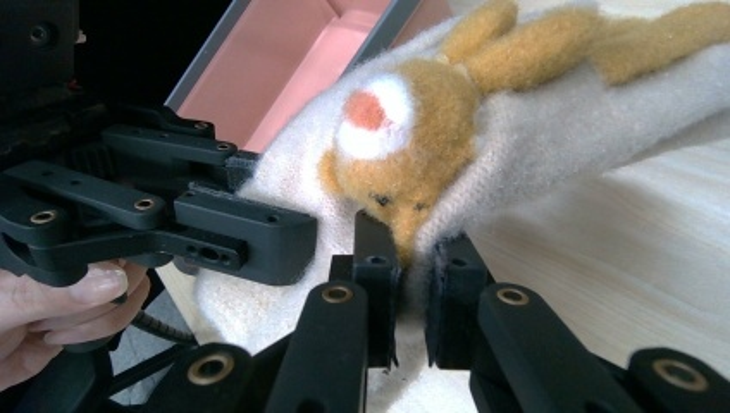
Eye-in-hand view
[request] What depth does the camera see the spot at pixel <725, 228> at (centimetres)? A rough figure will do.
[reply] around 17 cm
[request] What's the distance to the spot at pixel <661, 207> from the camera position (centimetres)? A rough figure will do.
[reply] around 19 cm
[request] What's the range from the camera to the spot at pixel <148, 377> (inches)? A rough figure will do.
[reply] around 47 in
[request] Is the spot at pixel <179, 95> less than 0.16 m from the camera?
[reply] no
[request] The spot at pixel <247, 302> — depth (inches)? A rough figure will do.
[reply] around 5 in
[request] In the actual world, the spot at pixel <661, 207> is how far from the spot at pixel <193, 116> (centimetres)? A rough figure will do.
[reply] around 37 cm
